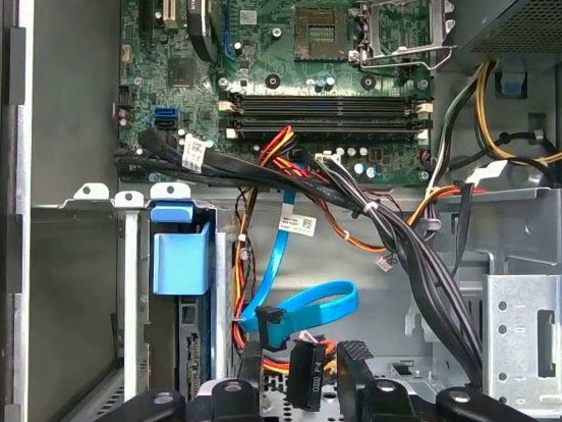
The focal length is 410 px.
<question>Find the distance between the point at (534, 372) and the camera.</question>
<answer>roughly 17.2 centimetres</answer>
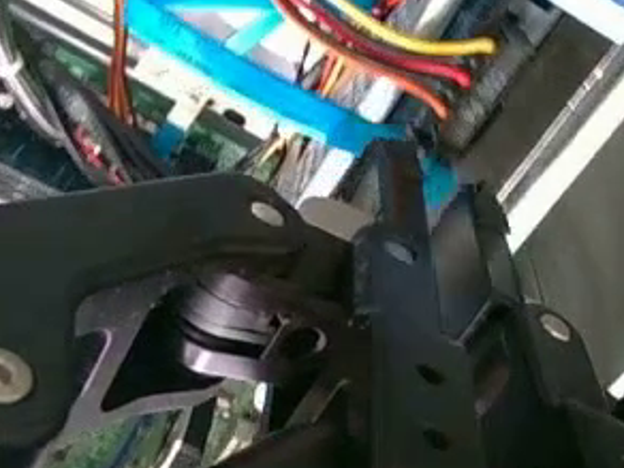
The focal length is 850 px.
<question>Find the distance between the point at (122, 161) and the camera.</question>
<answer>roughly 26.8 centimetres</answer>
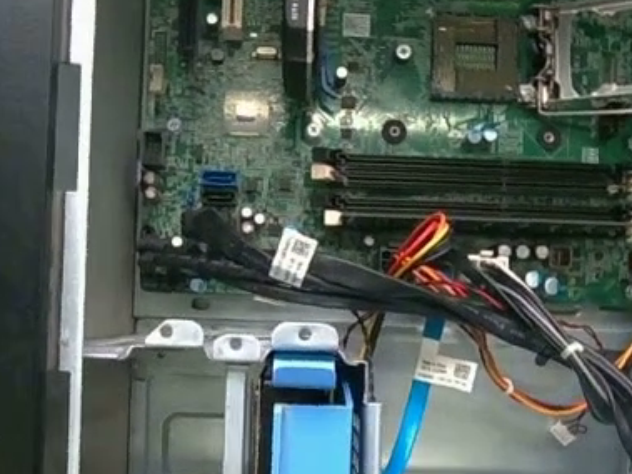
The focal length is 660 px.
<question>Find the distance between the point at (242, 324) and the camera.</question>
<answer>roughly 32.2 centimetres</answer>
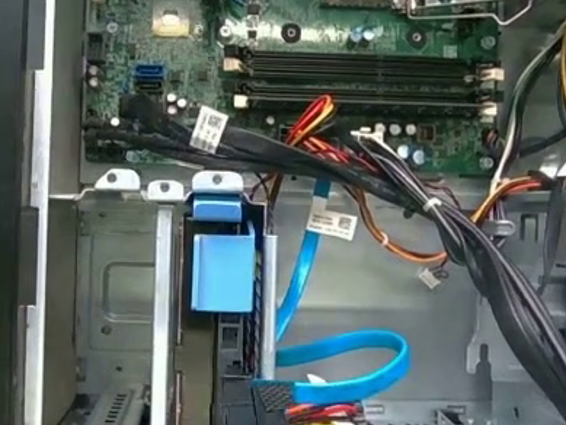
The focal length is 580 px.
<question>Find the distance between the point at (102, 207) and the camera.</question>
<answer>roughly 34.1 centimetres</answer>
